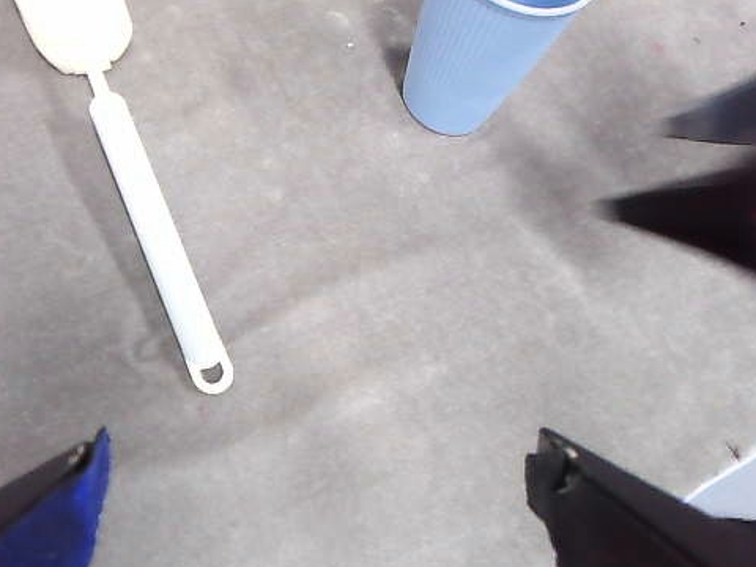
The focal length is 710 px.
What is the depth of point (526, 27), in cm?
33.8
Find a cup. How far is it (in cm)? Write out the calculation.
Position in the image: (500, 30)
Edges: (419, 9), (552, 44)
Size in pixels = sqrt((552 - 419)^2 + (44 - 9)^2) = 138 px
Actual size ≈ 7.3 cm
Depth = focal length * actual size / size in pixels = 710 * 7.3 / 138 = 37.6 cm
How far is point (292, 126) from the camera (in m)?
0.41
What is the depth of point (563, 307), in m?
0.40
